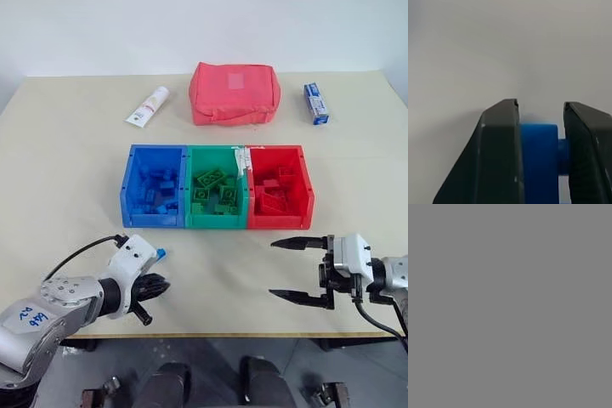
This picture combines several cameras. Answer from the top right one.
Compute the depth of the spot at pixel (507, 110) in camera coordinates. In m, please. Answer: About 0.091 metres.
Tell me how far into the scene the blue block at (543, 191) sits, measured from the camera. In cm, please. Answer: About 8.9 centimetres.
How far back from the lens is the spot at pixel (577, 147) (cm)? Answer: About 8.3 centimetres.
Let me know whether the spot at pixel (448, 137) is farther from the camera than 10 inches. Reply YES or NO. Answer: NO.
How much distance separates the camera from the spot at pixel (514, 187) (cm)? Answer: About 6.6 centimetres.
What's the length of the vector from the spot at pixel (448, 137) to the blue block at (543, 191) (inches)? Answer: About 1.2 inches.
